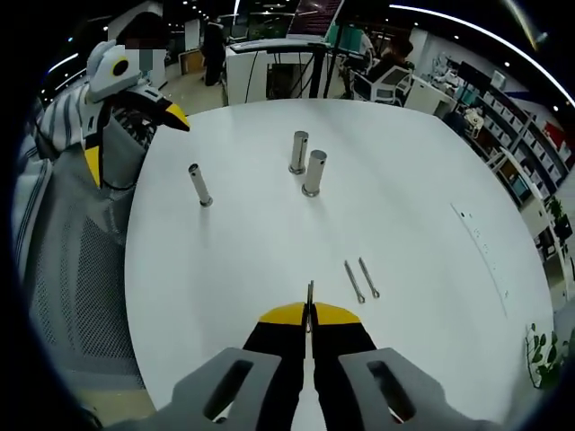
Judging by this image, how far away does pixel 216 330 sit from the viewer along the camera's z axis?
6.05 inches

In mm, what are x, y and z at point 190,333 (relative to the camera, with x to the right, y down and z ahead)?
(-111, 117, 146)

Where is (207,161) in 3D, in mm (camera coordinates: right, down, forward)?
(-156, -99, 284)

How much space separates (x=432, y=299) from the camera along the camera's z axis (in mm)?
193

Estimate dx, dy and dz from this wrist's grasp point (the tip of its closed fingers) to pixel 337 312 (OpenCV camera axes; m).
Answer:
(0.017, -0.010, -0.029)

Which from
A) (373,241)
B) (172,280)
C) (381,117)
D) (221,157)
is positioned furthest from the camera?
(381,117)

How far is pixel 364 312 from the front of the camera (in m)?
0.18

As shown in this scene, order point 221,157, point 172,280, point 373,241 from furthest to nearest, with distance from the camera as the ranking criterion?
1. point 221,157
2. point 373,241
3. point 172,280

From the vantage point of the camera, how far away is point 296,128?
0.36m

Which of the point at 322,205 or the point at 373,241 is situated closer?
the point at 373,241

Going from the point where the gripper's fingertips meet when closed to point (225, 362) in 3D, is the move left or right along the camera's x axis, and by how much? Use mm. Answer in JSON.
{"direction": "left", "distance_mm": 30}

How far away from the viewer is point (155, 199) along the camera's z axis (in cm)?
23.0

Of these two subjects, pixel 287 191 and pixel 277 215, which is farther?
pixel 287 191

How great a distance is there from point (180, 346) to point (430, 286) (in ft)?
1.02

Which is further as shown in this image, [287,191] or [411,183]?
[411,183]

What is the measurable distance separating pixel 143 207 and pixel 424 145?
25.89 inches

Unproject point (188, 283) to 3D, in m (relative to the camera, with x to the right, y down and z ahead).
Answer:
(-0.123, 0.070, 0.176)

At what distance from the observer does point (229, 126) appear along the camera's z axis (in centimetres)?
35.2

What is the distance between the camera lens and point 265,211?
240 millimetres

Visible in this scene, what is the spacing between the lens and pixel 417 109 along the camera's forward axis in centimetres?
234.3

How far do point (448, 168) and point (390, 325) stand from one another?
0.45 metres

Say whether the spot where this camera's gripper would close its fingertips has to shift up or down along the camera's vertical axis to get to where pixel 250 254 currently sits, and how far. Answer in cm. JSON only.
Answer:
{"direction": "up", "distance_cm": 2.3}

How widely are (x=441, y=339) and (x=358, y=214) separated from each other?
8.65 inches

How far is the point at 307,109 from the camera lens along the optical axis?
426 mm

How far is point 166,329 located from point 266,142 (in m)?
0.33

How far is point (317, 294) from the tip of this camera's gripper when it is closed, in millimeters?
67

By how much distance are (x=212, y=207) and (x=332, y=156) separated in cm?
21.7
